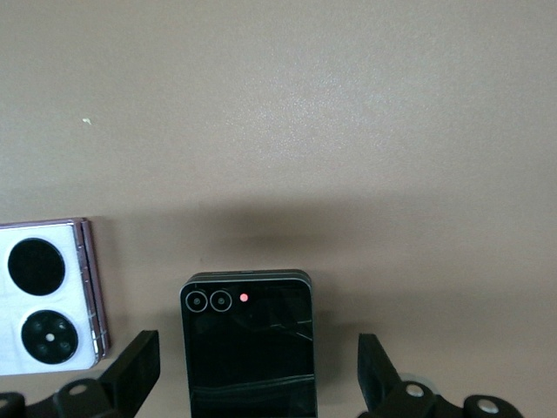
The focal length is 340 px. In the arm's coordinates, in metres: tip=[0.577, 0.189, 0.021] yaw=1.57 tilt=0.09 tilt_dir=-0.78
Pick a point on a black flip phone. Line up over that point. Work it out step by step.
Black flip phone: at (249, 344)
Going straight down, the gripper lands at: (263, 326)
Gap right in the image ≈ -0.007 m
Gap up in the image ≈ -0.010 m
Image right, in the arm's axes = (cos(yaw), sin(yaw)) = (cos(1.57), sin(1.57)) = (0.001, 1.000)
Image up, in the arm's axes = (-sin(yaw), cos(yaw)) = (-1.000, 0.001)
Move = gap right × image right + gap up × image up = -0.007 × (0.001, 1.000) + (-0.010) × (-1.000, 0.001) = (0.010, -0.007) m
Goal = tip + move = (0.577, 0.189) + (0.010, -0.007) = (0.587, 0.182) m
Distance to move = √(0.010² + (-0.007)²) = 0.012 m
Lined up before moving (within 0.02 m)? 0.012 < 0.02, so yes
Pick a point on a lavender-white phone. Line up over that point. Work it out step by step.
Lavender-white phone: at (48, 296)
Going straight down, the gripper lands at: (263, 326)
Gap right in the image ≈ -0.117 m
Gap up in the image ≈ 0.017 m
Image right, in the arm's axes = (cos(yaw), sin(yaw)) = (cos(1.57), sin(1.57)) = (0.001, 1.000)
Image up, in the arm's axes = (-sin(yaw), cos(yaw)) = (-1.000, 0.001)
Move = gap right × image right + gap up × image up = -0.117 × (0.001, 1.000) + 0.017 × (-1.000, 0.001) = (-0.017, -0.117) m
Goal = tip + move = (0.577, 0.189) + (-0.017, -0.117) = (0.560, 0.072) m
Distance to move = √((-0.017)² + (-0.117)²) = 0.118 m
Lined up before moving (within 0.02 m)? 0.118 ≥ 0.02, so no
